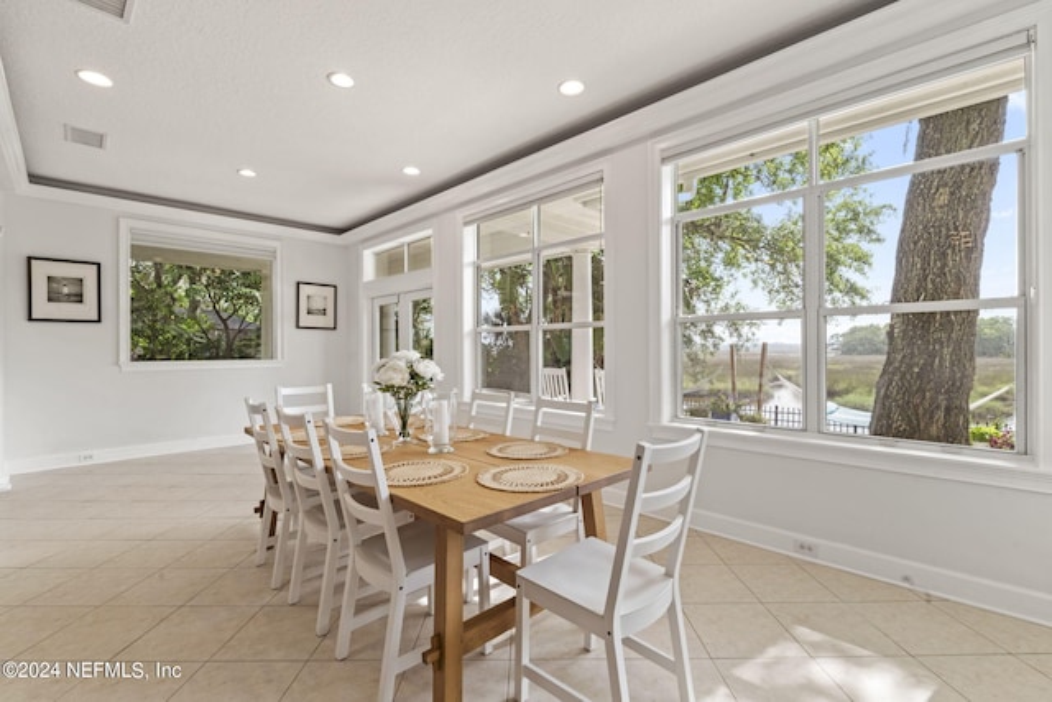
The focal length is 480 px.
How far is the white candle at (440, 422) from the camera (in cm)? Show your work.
Edges: (440, 399), (441, 445)
True size ≈ 22.6 cm
Apparent size = sqrt((441 - 440)^2 + (445 - 399)^2) = 46 px
Depth = focal length * true size / apparent size = 480 * 22.6 / 46 = 235.8 cm
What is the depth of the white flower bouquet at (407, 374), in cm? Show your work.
Edges: (372, 374), (443, 374)
True size ≈ 37.0 cm
Apparent size = 443 - 372 = 71 px
Depth = focal length * true size / apparent size = 480 * 37.0 / 71 = 250.1 cm
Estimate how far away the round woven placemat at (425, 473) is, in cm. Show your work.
Edges: (385, 475), (467, 469)
True size ≈ 33.3 cm
Apparent size = sqrt((467 - 385)^2 + (475 - 469)^2) = 82 px
Depth = focal length * true size / apparent size = 480 * 33.3 / 82 = 194.9 cm
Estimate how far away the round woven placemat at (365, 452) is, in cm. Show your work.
Edges: (340, 451), (391, 448)
True size ≈ 25.0 cm
Apparent size = sqrt((391 - 340)^2 + (451 - 448)^2) = 51 px
Depth = focal length * true size / apparent size = 480 * 25.0 / 51 = 235.3 cm
